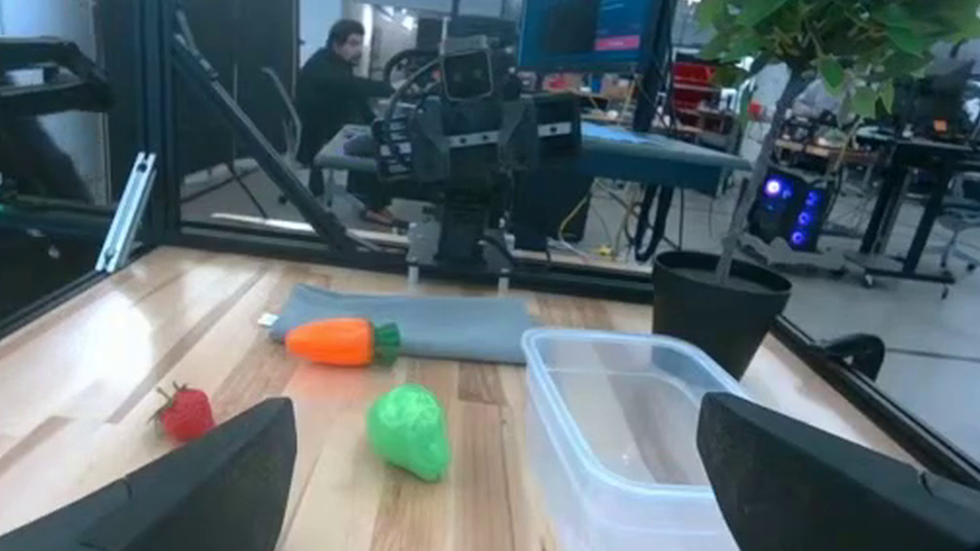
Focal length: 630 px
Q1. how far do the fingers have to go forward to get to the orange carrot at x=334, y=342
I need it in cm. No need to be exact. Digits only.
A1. 37

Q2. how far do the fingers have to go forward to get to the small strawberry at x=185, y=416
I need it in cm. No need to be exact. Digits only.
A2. 25

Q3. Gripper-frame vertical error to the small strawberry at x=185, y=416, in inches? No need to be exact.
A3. down: 6

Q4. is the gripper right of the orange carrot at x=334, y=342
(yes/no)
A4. Yes

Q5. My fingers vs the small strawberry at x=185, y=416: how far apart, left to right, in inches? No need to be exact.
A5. left: 7

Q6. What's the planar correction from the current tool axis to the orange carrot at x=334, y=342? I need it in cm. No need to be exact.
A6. left: 9, down: 15

